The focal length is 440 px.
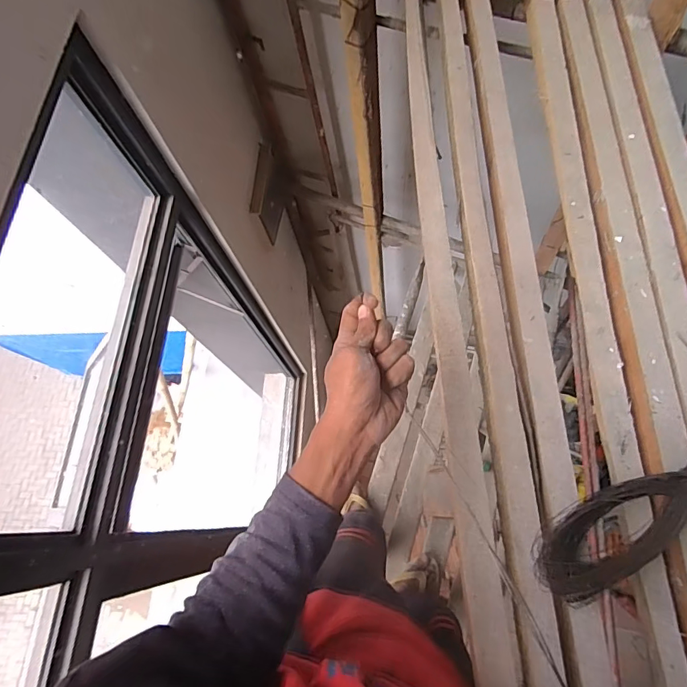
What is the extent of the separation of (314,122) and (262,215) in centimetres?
36.6

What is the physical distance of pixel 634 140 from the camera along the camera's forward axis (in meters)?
0.674

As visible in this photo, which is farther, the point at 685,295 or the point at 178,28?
the point at 178,28

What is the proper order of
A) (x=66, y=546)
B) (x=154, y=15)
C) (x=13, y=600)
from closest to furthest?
(x=13, y=600), (x=66, y=546), (x=154, y=15)

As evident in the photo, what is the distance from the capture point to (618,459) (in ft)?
1.737

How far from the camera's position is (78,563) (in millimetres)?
795

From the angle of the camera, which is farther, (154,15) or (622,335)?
(154,15)

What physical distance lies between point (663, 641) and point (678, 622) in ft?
0.093

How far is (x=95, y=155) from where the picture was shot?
88.9 cm

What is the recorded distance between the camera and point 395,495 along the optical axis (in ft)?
4.395

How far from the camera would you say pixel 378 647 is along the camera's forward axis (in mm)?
415

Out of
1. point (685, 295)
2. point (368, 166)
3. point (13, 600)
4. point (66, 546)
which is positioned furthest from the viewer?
point (368, 166)

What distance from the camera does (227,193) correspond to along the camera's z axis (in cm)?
141.8

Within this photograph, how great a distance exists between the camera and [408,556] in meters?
1.264

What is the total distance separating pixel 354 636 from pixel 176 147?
1099 millimetres

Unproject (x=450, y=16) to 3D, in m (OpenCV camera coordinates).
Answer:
(0.201, -0.601, 0.820)

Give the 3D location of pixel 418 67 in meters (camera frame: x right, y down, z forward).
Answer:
(0.137, -0.484, 0.785)

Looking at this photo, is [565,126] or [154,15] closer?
[565,126]

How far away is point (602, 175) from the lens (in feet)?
2.221

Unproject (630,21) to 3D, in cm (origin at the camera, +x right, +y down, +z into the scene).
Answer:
(51.4, -57.1, 76.2)

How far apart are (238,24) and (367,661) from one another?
1566 millimetres

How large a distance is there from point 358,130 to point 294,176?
53.0cm

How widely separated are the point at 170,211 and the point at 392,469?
37.15 inches
